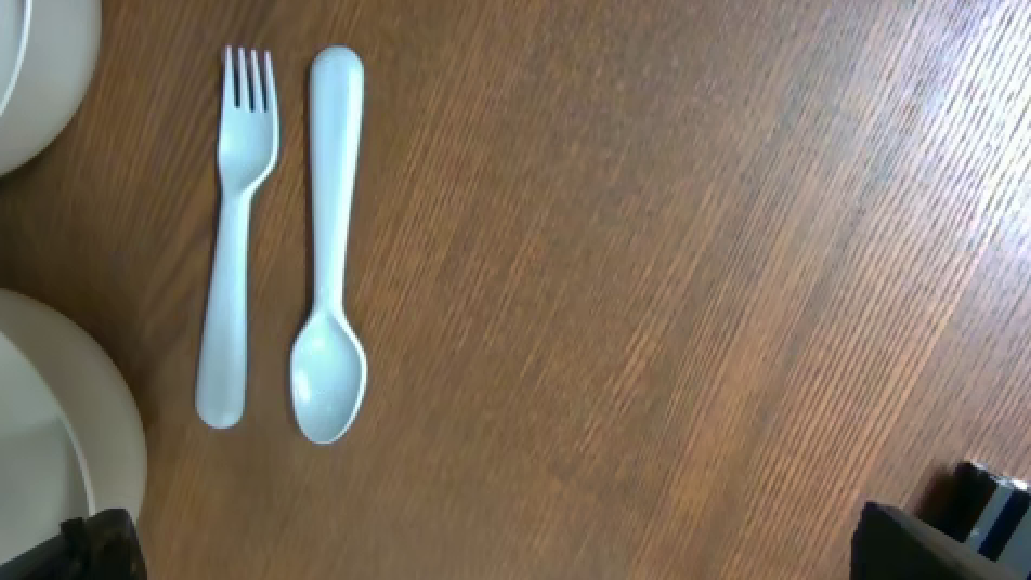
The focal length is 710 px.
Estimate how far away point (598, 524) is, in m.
0.30
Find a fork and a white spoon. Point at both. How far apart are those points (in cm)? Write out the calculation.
Fork: at (248, 150), depth ≈ 28.8 cm
White spoon: at (328, 356), depth ≈ 29.5 cm
Difference across the image ≈ 9.1 cm
Depth difference = 29.5 - 28.8 = 0.7 cm
Straight-line distance = sqrt(difference across the image^2 + depth difference^2) = sqrt(9.1^2 + 0.7^2) = 9.1 cm
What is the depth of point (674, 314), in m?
0.28
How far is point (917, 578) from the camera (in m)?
0.08
